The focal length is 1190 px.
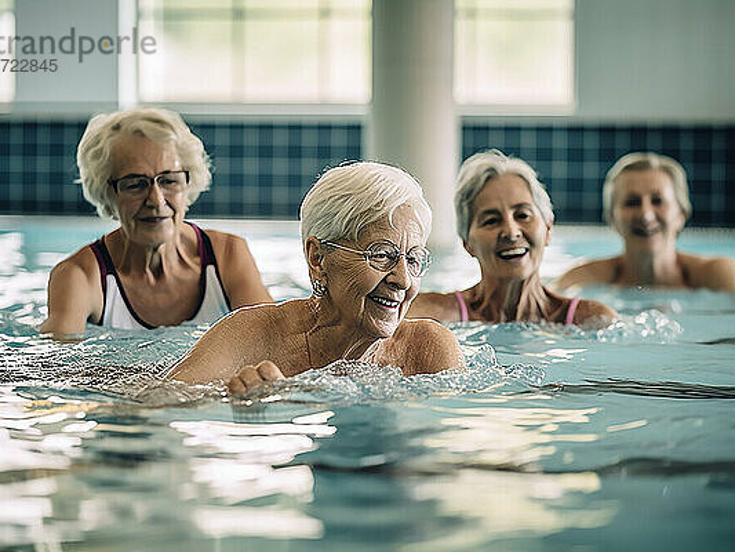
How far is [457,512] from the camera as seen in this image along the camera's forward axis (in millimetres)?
2353

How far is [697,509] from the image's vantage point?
7.85 ft

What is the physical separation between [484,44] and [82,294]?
1039 centimetres

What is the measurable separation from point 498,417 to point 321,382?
494mm

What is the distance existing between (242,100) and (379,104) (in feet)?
15.2

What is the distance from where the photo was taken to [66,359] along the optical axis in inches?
161

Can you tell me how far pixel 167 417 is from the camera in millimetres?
3126

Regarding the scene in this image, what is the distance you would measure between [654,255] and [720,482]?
380 cm

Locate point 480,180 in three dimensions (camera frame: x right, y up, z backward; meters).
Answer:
(0.45, 0.38, -4.71)

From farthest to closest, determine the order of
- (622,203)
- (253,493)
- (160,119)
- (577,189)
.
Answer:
(577,189), (622,203), (160,119), (253,493)

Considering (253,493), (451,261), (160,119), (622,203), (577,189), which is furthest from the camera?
(577,189)

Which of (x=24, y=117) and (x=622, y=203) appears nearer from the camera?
(x=622, y=203)

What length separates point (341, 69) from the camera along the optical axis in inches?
569

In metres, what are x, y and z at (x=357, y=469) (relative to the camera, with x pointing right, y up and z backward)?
(-0.02, -0.43, -2.66)

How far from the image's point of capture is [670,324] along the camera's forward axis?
5.30 m

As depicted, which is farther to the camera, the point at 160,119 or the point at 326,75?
the point at 326,75

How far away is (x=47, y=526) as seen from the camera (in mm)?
2267

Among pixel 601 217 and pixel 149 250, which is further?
pixel 601 217

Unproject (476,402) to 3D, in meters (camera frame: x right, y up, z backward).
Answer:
(0.31, -0.36, -3.37)

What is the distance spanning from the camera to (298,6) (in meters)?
14.3

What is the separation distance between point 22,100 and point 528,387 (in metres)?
11.4

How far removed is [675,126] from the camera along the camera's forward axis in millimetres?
13314

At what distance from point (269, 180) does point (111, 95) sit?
6.85ft
